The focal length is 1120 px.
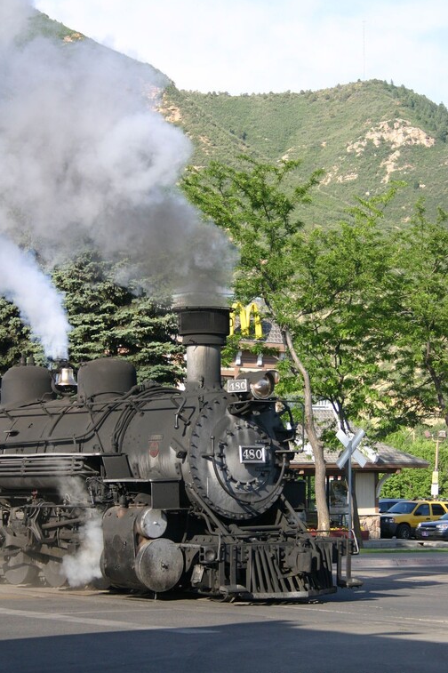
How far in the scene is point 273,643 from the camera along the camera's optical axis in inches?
425

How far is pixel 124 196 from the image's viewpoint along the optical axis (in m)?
18.6

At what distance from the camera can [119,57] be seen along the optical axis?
1810cm

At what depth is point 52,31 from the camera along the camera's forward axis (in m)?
18.1

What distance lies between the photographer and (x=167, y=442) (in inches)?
604

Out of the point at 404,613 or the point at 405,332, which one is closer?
the point at 404,613

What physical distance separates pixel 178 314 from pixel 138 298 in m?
13.9

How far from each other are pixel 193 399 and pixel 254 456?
1.17 metres

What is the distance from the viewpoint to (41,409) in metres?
18.2

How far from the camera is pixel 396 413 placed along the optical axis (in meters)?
34.5

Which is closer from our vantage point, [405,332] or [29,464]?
[29,464]

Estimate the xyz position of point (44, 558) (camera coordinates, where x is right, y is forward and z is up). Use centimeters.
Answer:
(-275, 1719, -342)

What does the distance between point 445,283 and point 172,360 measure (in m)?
8.28

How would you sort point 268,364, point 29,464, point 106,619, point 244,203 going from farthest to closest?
1. point 268,364
2. point 244,203
3. point 29,464
4. point 106,619

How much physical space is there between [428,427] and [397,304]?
175 inches

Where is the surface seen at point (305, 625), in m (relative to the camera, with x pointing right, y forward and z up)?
(0.90, 12.31, -3.18)

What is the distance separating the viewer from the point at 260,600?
50.2 feet

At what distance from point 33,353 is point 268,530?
16497mm

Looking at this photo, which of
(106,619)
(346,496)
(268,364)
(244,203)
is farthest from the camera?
(268,364)

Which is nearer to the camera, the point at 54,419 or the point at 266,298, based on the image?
the point at 54,419

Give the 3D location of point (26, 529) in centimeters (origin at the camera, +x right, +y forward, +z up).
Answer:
(-301, 1702, -294)

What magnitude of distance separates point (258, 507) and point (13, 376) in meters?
5.99

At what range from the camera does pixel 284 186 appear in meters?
31.4
